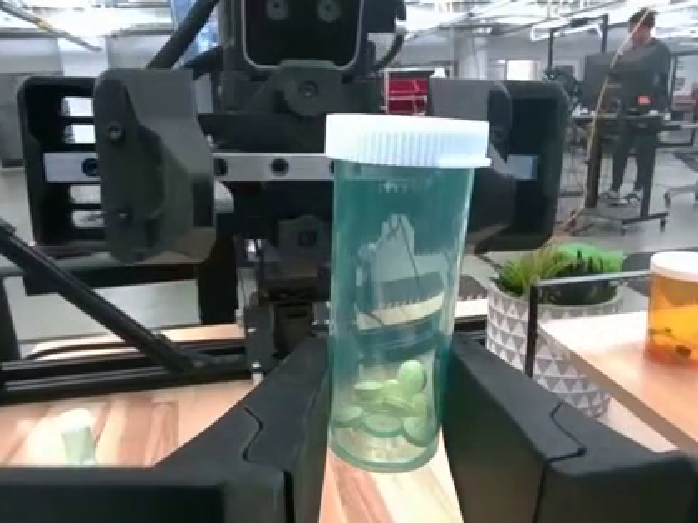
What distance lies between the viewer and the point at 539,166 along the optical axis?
0.20 m

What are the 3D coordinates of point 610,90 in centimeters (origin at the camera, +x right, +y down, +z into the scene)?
(210.2, -137.7, 440.3)

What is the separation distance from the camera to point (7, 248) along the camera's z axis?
1.798 ft

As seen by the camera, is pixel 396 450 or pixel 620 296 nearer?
pixel 396 450

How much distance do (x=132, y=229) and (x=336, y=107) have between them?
85 mm

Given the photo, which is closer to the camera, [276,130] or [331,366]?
[331,366]

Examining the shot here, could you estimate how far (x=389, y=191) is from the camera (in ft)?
0.28

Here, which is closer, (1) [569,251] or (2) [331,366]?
(2) [331,366]

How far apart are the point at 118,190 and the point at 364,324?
0.338 feet

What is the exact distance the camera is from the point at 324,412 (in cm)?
8.9

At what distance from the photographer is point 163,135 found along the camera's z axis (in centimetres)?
14.4

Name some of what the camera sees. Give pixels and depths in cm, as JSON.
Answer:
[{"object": "green-teal medicine bottle", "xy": [396, 299], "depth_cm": 9.2}]

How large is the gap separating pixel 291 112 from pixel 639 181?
4.99 m

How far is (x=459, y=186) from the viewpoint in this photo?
8.9 centimetres

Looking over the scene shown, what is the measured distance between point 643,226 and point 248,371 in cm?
424.8

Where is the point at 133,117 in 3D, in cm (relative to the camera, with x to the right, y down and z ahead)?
(-6.2, -4.2, 15.2)

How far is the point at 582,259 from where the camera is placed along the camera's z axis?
0.53m

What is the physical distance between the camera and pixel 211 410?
0.58 metres
